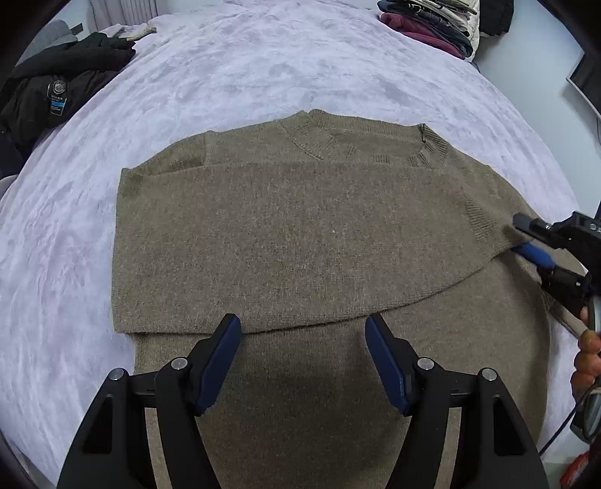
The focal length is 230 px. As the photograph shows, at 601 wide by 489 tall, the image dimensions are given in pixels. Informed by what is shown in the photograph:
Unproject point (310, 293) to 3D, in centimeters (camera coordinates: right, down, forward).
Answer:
(0.5, 2.5, 15.4)

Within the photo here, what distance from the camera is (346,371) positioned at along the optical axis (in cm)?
13.6

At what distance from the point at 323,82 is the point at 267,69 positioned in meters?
0.091

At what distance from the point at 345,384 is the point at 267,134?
0.222m

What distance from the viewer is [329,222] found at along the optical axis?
174 millimetres

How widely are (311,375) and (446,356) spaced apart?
0.105 m

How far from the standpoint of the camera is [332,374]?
13.5cm

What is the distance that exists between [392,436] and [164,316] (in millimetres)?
183

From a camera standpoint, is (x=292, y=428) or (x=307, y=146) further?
(x=307, y=146)

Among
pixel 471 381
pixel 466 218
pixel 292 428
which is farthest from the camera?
pixel 466 218

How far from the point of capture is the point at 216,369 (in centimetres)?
8.1

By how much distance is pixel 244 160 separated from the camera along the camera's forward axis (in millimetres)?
189

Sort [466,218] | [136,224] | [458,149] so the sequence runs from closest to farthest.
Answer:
[136,224]
[466,218]
[458,149]

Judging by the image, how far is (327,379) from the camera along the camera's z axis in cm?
13.3

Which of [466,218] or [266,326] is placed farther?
[466,218]

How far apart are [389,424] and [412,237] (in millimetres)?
146

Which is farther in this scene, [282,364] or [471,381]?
[282,364]

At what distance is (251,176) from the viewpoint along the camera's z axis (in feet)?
0.601

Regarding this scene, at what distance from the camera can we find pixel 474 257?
17.6 cm

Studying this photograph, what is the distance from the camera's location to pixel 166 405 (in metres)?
0.052

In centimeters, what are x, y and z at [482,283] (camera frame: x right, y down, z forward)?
(16.9, 2.6, 16.7)

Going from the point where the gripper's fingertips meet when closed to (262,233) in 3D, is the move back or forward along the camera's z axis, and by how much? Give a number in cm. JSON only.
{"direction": "forward", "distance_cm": 3.6}

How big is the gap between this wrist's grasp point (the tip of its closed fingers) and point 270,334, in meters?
0.028

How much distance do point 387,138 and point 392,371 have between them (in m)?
0.223

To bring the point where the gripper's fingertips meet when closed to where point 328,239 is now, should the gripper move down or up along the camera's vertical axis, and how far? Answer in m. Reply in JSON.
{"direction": "up", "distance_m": 0.047}

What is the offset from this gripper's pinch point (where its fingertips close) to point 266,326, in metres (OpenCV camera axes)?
(-0.023, 0.011, 0.013)

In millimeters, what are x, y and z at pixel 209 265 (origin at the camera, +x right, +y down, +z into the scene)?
(-66, 7, 155)
